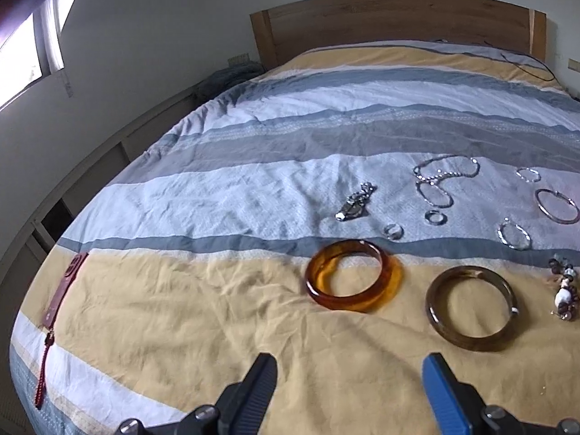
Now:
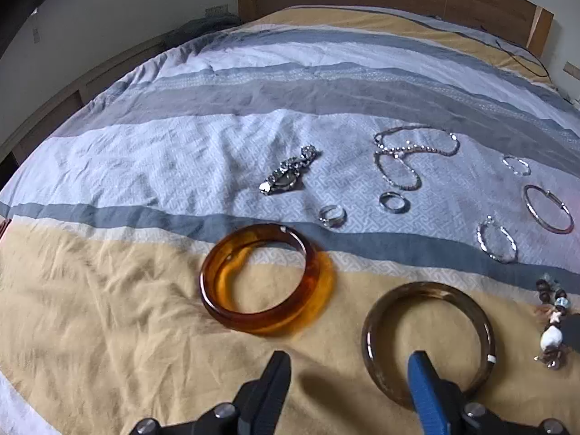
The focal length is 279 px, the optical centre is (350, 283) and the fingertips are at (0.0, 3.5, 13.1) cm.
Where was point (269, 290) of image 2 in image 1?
[357, 282]
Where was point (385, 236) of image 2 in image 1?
[432, 241]
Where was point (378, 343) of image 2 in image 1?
[437, 307]
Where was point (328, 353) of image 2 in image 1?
[403, 317]
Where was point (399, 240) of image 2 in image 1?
[443, 242]
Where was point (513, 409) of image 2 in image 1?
[537, 347]
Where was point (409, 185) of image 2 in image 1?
[444, 203]
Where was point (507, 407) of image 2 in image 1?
[532, 345]
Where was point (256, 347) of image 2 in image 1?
[355, 316]
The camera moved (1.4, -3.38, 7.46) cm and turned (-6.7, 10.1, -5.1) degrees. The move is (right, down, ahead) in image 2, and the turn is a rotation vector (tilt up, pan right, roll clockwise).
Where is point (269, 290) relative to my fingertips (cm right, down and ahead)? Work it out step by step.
Same point in image 1: (357, 282)
Lens distortion: small
Without the rotation = (357, 282) rotated by (6.7, -10.1, 5.1) degrees = (309, 247)
Shift in y = 247 - 290 = -43 px
Pixels from centre = 247 - 283 = -36 px
Depth = (focal length × move down - pixels from centre × move ahead) / shift = (279 × (-3.38) - (-36) × 7.46) / (-43) = (-943.02 - (-268.56)) / (-43) = -674.46 / (-43) = 15.7 cm
Right of the camera = (x - centre x) × depth / focal length = (269 - 350) × 15.7 / 279 = -4.6 cm
Down from the camera = (y - centre y) × depth / focal length = (290 - 283) × 15.7 / 279 = 0.4 cm
Offset = (right, down, depth) - fingertips = (-4.6, 0.4, 15.7) - (0.0, 3.5, 13.1) = (-4.6, -3.1, 2.6) cm
If I closed now, would that point be between the fingertips? no
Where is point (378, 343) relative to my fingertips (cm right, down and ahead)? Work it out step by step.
Same point in image 1: (437, 307)
Lens distortion: small
Without the rotation = (437, 307) rotated by (6.7, -10.1, 5.1) degrees = (384, 279)
Shift in y = 279 - 343 = -64 px
Pixels from centre = 279 - 283 = -4 px
Depth = (focal length × move down - pixels from centre × move ahead) / shift = (279 × (-3.38) - (-4) × 7.46) / (-64) = (-943.02 - (-29.84)) / (-64) = -913.18 / (-64) = 14.3 cm
Right of the camera = (x - centre x) × depth / focal length = (378 - 350) × 14.3 / 279 = 1.4 cm
Down from the camera = (y - centre y) × depth / focal length = (343 - 283) × 14.3 / 279 = 3.1 cm
Offset = (right, down, depth) - fingertips = (1.4, 3.1, 14.3) - (0.0, 3.5, 13.1) = (1.4, -0.4, 1.2) cm
If I closed now, would that point be between the fingertips? maybe
